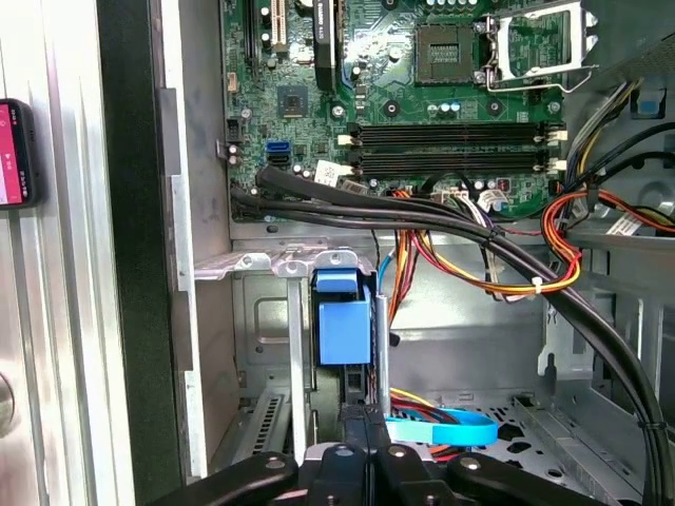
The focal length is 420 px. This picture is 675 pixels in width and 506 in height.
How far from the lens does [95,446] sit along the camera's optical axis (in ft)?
1.128

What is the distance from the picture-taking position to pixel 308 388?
0.180 meters

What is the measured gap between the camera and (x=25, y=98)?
31.5 cm

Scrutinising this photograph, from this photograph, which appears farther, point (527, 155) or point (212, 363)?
point (527, 155)

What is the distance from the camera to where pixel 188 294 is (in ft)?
0.532

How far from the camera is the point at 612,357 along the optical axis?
215 mm

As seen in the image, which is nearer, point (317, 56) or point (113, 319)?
point (317, 56)

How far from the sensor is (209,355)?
0.256 meters

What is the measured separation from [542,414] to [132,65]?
34.3cm

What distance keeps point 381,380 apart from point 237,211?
170 millimetres

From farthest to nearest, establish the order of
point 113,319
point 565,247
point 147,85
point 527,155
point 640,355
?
point 113,319
point 527,155
point 565,247
point 640,355
point 147,85

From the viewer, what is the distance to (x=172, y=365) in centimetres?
15.8

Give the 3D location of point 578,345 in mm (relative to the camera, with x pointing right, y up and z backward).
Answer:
(161, -59, -276)

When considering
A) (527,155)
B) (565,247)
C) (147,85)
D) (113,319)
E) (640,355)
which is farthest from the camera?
(113,319)

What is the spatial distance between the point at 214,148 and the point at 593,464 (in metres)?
0.316

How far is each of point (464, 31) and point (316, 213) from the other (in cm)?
18.0

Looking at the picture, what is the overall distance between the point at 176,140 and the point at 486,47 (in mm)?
245

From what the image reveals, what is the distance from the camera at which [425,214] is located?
246 millimetres

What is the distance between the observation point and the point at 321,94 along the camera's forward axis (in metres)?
0.302

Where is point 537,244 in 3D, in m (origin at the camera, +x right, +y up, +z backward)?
(0.153, 0.010, -0.319)

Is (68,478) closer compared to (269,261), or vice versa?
(269,261)

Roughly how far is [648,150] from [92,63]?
1.406 feet

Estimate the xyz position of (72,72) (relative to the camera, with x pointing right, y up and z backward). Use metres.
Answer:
(-0.202, 0.141, -0.313)
